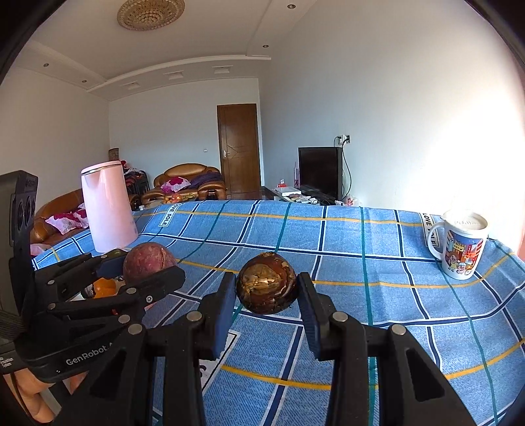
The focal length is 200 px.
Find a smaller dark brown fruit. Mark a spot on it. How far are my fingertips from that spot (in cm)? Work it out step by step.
Where the fingertips would meet: pixel (266, 281), depth ≈ 12.9 cm
Smaller dark brown fruit: pixel (266, 289), depth ≈ 10.6 cm
Ahead = object depth - fingertip depth = 10.6 - 12.9 = -2.3 cm
Right of the fingertips ≈ 0.0 cm
Down from the fingertips ≈ -0.2 cm
Distance = √(ahead² + right² + down²) = √((-2.3)² + 0.0² + (-0.2)²) = 2.3 cm
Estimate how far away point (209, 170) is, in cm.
373.8
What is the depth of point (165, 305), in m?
0.23
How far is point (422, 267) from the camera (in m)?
0.26
